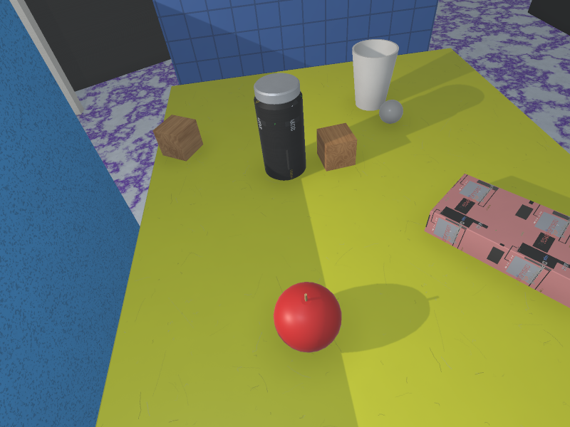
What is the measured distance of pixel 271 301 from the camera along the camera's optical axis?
0.403m

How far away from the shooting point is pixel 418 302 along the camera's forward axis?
0.386m

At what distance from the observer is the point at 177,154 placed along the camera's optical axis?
1.954ft

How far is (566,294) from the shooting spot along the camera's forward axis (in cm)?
36.1

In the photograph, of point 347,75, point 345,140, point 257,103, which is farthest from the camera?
point 347,75

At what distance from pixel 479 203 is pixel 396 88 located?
1.197 ft

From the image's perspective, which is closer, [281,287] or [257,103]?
[281,287]

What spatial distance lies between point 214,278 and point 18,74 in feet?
1.872

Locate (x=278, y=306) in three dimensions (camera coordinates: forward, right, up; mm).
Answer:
(342, -7, -90)

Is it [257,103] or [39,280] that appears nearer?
[257,103]

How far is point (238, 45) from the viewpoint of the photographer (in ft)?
2.870

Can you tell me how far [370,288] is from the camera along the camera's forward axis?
40.3 centimetres

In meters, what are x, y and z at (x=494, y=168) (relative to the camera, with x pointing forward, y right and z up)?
(0.523, 0.309, 0.067)

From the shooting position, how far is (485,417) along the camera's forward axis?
0.308 meters

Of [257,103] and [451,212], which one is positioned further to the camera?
[257,103]

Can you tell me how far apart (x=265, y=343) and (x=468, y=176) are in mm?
329

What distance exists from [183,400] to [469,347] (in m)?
0.282

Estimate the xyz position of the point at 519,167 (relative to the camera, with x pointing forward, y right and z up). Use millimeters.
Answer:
(519, 343, 67)

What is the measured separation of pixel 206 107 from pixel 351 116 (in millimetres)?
291

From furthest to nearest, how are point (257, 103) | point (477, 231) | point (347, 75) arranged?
point (347, 75)
point (257, 103)
point (477, 231)

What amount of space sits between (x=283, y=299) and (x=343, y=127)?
312mm

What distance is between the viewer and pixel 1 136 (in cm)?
58.8

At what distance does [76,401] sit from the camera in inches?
26.91
